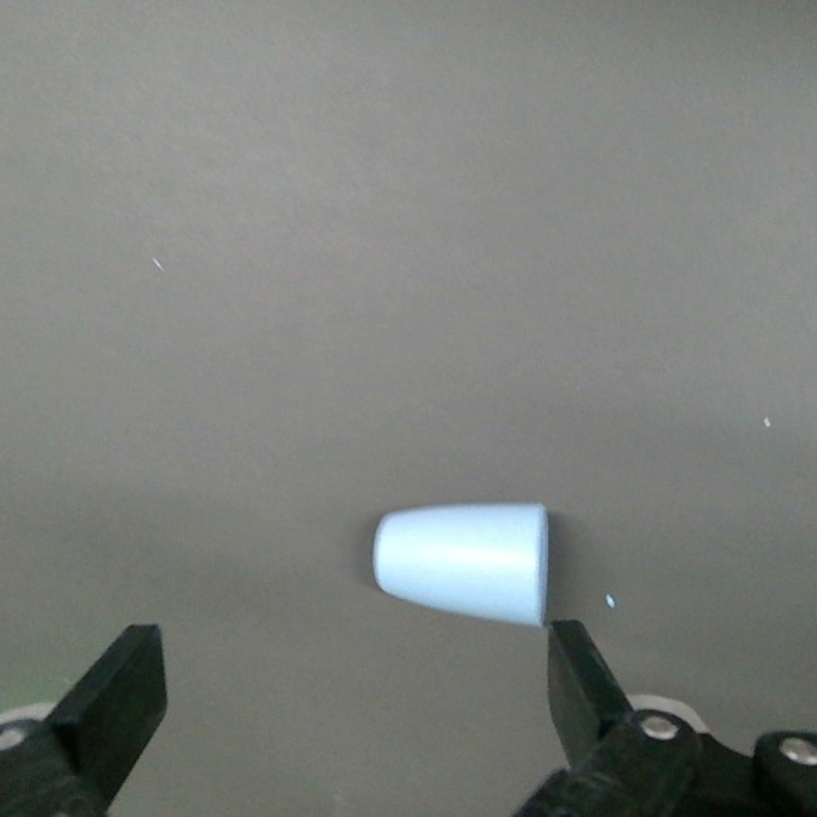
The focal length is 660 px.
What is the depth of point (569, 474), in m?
0.456
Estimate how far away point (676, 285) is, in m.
0.433
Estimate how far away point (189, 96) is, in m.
0.481
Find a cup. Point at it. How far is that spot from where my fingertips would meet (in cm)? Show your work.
Where the fingertips would meet: at (358, 665), depth ≈ 16.4 cm
Cup: at (472, 560), depth ≈ 41.2 cm
Forward = object depth - fingertip depth = 41.2 - 16.4 = 24.8 cm
Right of the fingertips ≈ 5.5 cm
Down from the fingertips ≈ 2.8 cm
Distance = sqrt(forward^2 + right^2 + down^2) = sqrt(24.8^2 + 5.5^2 + 2.8^2) = 25.6 cm
